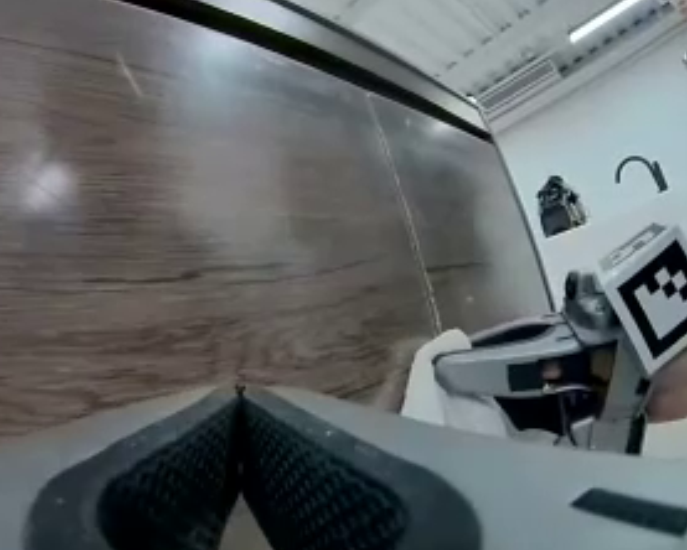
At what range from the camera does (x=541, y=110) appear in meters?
4.85

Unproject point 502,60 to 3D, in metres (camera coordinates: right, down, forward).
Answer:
(2.092, -2.517, 4.179)

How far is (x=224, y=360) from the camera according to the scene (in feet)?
0.65

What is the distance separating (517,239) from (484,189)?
0.342ft

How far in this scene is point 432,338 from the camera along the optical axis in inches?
13.76

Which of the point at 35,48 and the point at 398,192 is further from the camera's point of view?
the point at 398,192

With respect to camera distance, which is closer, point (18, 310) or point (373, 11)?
point (18, 310)

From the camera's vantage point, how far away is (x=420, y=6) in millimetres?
3044

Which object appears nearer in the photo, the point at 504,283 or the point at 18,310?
the point at 18,310

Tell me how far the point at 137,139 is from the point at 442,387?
27.6 centimetres

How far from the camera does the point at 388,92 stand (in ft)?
1.43

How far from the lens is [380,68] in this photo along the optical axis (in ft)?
1.39

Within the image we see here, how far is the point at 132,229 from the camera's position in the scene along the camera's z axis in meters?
0.17

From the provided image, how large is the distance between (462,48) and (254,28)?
177.91 inches

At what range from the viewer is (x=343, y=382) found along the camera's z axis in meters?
0.26

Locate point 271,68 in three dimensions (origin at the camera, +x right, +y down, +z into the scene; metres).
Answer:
(-0.054, -0.174, 0.279)

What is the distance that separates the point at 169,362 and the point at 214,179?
0.11 meters

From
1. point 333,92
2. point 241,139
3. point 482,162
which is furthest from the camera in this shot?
point 482,162

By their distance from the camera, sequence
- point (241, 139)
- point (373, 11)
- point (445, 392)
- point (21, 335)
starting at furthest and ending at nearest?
1. point (373, 11)
2. point (445, 392)
3. point (241, 139)
4. point (21, 335)

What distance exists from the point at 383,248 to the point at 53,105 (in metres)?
0.27

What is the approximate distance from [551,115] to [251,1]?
5.71 meters

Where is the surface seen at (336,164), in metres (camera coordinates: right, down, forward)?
(-0.004, -0.092, 0.308)

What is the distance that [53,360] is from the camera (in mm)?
132
